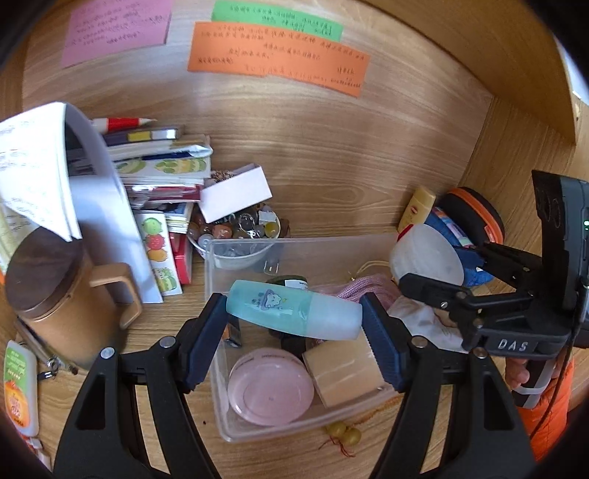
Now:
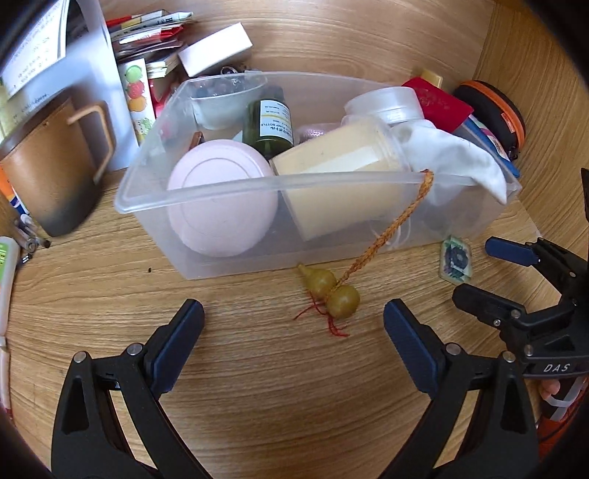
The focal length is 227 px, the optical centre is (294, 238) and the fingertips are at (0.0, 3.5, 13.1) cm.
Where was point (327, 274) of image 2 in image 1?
[341, 425]
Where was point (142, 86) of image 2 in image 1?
[162, 240]
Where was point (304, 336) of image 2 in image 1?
[326, 457]
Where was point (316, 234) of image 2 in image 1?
[334, 403]
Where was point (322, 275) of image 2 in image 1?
[338, 427]
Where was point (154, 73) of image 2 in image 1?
[175, 227]
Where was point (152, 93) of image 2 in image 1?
[172, 244]
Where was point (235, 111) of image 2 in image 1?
[252, 264]
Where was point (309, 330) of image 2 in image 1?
[328, 453]
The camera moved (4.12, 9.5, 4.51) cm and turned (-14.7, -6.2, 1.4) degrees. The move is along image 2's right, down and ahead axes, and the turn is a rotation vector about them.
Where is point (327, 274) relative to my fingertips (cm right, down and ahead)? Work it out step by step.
Same point in image 1: (341, 425)
Lens distortion: too large to triangulate
Depth ~ 12.3 cm
Right of the camera = (x - centre x) * depth / focal length = (327 - 294) * 12.3 / 227 = 1.8 cm
Down from the camera = (y - centre y) * depth / focal length = (274 - 238) * 12.3 / 227 = 2.0 cm
Offset = (right, down, depth) - fingertips = (1.8, 2.0, 12.3) - (0.0, 3.5, 13.1) = (1.8, -1.5, -0.8) cm
If I closed now, would that point be between the fingertips? maybe
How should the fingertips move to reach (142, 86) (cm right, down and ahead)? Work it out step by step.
Same point in image 1: (162, 240)
Lens distortion: too large to triangulate
Depth ~ 13.3 cm
Right of the camera ~ -13.6 cm
Down from the camera ~ -13.5 cm
Offset = (right, down, depth) - fingertips = (-13.6, -13.5, 13.3) - (0.0, 3.5, 13.1) = (-13.6, -17.0, 0.2) cm
If I closed now, would that point be between the fingertips? no
